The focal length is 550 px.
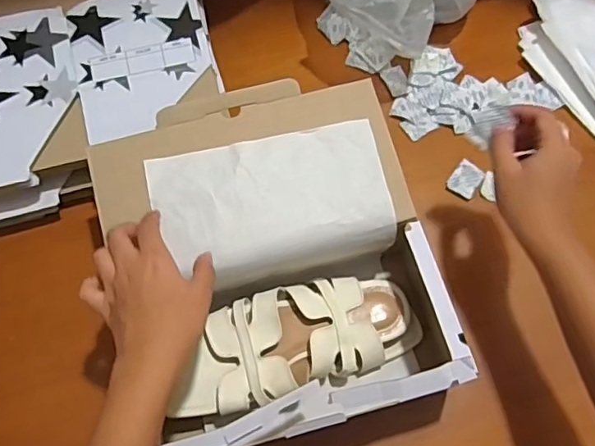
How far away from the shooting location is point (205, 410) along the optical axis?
49.7cm

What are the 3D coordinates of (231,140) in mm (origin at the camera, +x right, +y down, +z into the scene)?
(-62, -78, 519)

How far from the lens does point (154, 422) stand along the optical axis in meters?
0.369

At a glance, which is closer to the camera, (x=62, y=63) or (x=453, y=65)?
(x=62, y=63)

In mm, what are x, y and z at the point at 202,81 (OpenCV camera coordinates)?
(-102, -151, 587)

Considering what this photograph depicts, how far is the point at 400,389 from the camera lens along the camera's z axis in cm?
44.5

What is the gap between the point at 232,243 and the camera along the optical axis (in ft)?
1.604

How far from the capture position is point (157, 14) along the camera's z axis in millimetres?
608

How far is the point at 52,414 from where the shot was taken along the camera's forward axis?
0.556 metres

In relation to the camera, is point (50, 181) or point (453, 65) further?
point (453, 65)

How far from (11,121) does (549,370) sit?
602mm

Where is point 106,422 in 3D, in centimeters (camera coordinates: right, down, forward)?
(-12.5, 13.0, 36.0)

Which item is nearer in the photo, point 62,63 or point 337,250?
point 337,250

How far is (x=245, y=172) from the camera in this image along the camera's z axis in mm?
506

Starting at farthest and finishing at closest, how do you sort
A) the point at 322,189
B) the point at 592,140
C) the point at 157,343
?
the point at 592,140 > the point at 322,189 > the point at 157,343

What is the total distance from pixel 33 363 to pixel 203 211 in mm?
252

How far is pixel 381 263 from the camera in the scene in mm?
587

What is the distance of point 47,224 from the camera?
616mm

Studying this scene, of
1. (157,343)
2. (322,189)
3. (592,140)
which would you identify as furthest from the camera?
(592,140)

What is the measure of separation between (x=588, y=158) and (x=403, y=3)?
287 millimetres

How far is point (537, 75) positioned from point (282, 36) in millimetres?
321

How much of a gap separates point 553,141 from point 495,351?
0.233 m

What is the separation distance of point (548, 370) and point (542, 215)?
0.641ft
